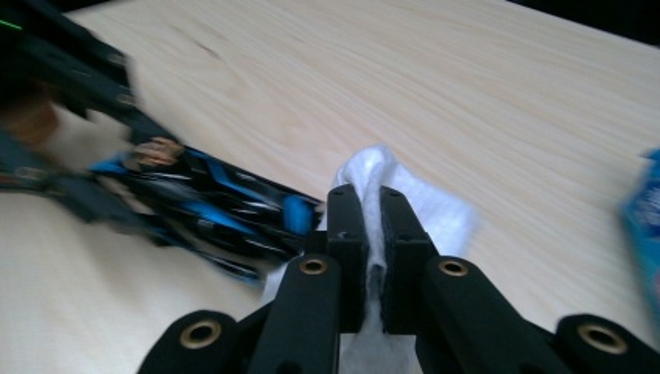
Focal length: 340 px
How far is it from the surface at x=556, y=148 over to the surface at x=81, y=264 (centimeters)? Answer in JSON.
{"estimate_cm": 31.7}
Estimate how far from the lens the surface at x=83, y=340 is. I need it in centimeters. Answer in JSON.
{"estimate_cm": 16.1}
Find the real distance, not the image one, between the surface at x=237, y=24 and the surface at x=226, y=59. I need it in centimeters. Answer in JSON.
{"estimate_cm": 7.7}
Is the surface at x=556, y=148 at a shallower depth than the surface at x=626, y=304? Answer in JSON.
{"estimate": false}
How much more depth does the surface at x=237, y=24 have than the surface at x=232, y=309 (centimeters)? Answer in JSON.
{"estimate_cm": 20.6}
